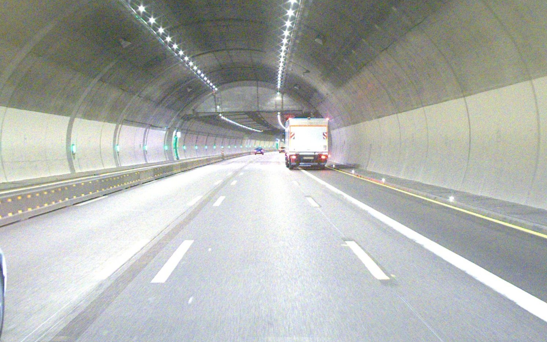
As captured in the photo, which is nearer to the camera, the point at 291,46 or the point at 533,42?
the point at 533,42

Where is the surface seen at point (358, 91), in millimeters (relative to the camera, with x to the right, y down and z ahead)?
(5280, -4929, 78530)

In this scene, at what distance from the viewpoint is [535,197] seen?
30.2 meters

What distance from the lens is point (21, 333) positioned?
10.3 meters

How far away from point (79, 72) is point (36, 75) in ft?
26.8

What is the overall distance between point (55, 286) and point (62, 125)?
157ft

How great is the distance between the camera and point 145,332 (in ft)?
34.2

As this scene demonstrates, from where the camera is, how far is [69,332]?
1044cm

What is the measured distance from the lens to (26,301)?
40.9 feet

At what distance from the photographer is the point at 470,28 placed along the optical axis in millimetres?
34307

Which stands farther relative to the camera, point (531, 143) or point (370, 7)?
point (370, 7)

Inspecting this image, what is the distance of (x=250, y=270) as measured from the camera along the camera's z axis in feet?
51.2

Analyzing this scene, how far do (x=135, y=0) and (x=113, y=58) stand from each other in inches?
520

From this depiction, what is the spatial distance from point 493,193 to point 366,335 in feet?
84.5

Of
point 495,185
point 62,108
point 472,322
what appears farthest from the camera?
point 62,108

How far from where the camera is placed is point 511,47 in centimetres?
3119

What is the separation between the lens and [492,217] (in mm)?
27545

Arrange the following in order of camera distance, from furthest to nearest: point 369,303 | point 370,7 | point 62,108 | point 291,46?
point 291,46 > point 62,108 > point 370,7 > point 369,303

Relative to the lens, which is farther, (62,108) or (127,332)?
(62,108)

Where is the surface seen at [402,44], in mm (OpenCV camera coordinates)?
(4861, -4719, 47266)

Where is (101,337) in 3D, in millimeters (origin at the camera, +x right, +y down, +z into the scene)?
(-1373, 1312, 10011)

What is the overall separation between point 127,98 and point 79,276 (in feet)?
212

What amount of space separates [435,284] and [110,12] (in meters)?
38.0
